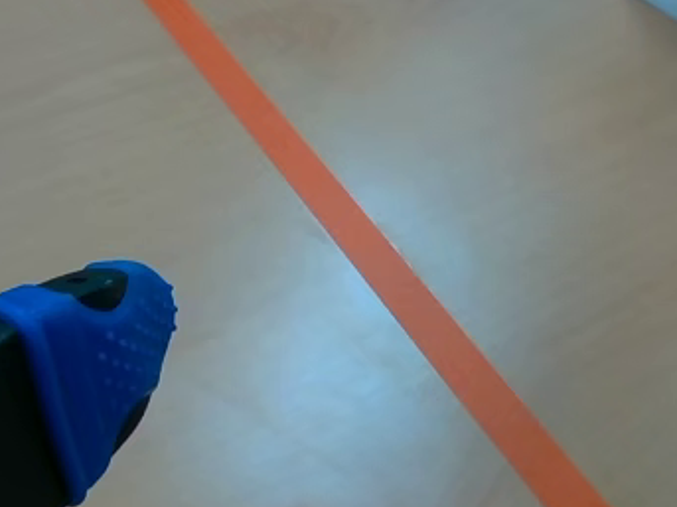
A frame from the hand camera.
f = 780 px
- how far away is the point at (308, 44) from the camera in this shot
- Its depth is about 38.6 centimeters.
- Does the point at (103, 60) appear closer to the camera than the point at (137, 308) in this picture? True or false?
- false
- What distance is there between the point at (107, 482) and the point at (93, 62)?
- That's roughly 20.3 centimeters.
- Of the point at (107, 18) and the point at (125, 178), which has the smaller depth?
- The closer one is the point at (125, 178).
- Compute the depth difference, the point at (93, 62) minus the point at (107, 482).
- 11.2 centimeters behind.
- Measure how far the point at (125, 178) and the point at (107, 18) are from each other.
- Best guess: 10.3 centimeters.
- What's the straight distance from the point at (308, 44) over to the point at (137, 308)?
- Looks like 30.5 centimeters.
